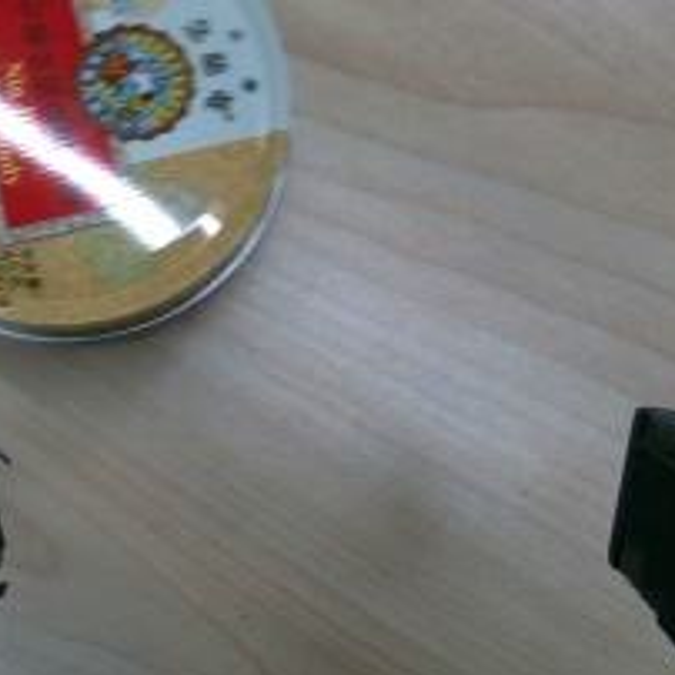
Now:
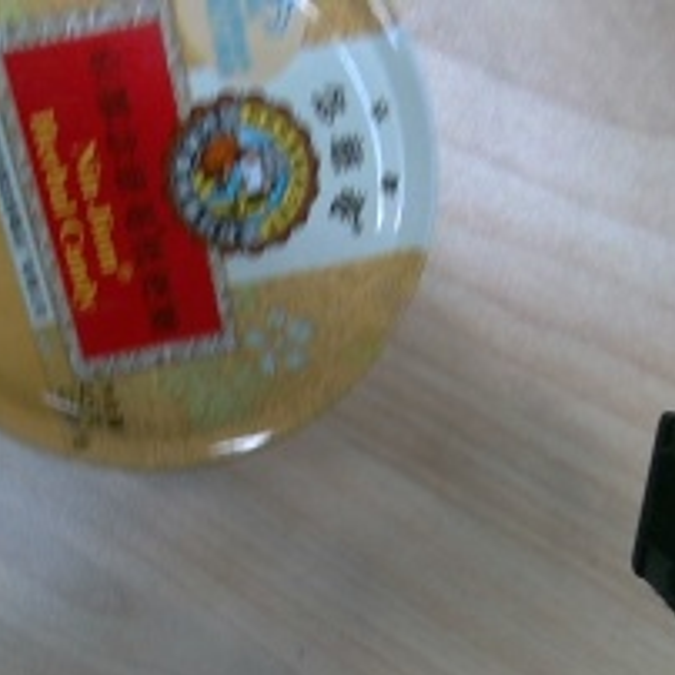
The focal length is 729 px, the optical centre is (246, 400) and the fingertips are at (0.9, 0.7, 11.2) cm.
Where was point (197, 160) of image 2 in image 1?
[99, 72]
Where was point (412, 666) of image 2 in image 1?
[362, 628]
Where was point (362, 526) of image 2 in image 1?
[288, 462]
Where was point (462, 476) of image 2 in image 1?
[375, 405]
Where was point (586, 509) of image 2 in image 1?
[501, 435]
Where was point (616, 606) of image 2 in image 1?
[560, 544]
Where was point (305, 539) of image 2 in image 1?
[233, 479]
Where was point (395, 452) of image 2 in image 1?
[305, 382]
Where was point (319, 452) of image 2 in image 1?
[235, 386]
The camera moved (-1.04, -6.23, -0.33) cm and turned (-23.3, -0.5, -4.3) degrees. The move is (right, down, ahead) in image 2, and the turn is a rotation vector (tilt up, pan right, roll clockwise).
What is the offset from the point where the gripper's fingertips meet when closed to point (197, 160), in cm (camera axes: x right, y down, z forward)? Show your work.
Match in image 1: (99, 72)
Lens distortion: small
With the camera's turn undone = (99, 72) rotated by (23.3, 0.5, 4.3) degrees = (102, -411)
Parallax in y = -411 - 160 = -571 px
Pixels from centre = -411 - 400 = -811 px
Depth = (focal length * move down - pixels from centre * move ahead) / parallax = (729 * (-6.23) - (-811) * (-0.33)) / (-571) = (-4541.67 - 267.63) / (-571) = -4809.3 / (-571) = 8.4 cm
Right of the camera = (x - centre x) * depth / focal length = (197 - 246) * 8.4 / 729 = -0.6 cm
Down from the camera = (y - centre y) * depth / focal length = (160 - 400) * 8.4 / 729 = -2.8 cm
From the fingertips = (right, down, depth) - fingertips = (-0.6, -2.8, 8.4) - (0.9, 0.7, 11.2) = (-1.5, -3.5, -2.8) cm
If I closed now, would that point be between the fingertips? no
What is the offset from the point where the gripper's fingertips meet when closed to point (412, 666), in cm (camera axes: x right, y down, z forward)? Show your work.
Match in image 1: (362, 628)
Lens distortion: small
With the camera's turn undone = (362, 628) rotated by (23.3, 0.5, 4.3) degrees = (358, 333)
Parallax in y = 333 - 666 = -333 px
Pixels from centre = 333 - 400 = -67 px
Depth = (focal length * move down - pixels from centre * move ahead) / parallax = (729 * (-6.23) - (-67) * (-0.33)) / (-333) = (-4541.67 - 22.11) / (-333) = -4563.78 / (-333) = 13.7 cm
Right of the camera = (x - centre x) * depth / focal length = (412 - 246) * 13.7 / 729 = 3.1 cm
Down from the camera = (y - centre y) * depth / focal length = (666 - 400) * 13.7 / 729 = 5.0 cm
From the fingertips = (right, down, depth) - fingertips = (3.1, 5.0, 13.7) - (0.9, 0.7, 11.2) = (2.2, 4.3, 2.5) cm
If I closed now, would that point be between the fingertips? no
